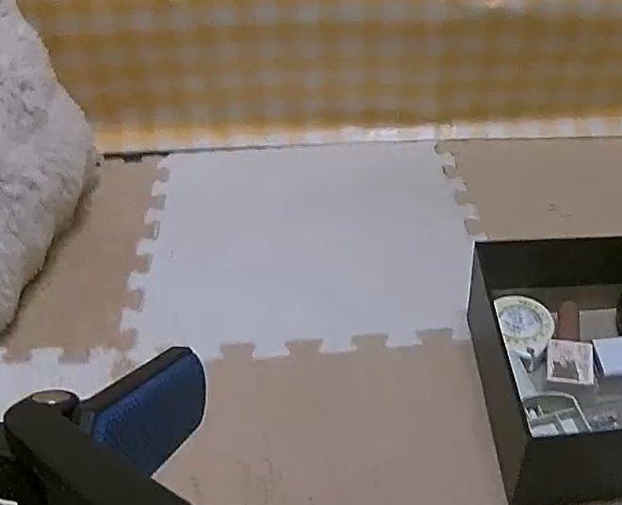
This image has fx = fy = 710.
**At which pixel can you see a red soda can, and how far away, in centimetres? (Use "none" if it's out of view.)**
none

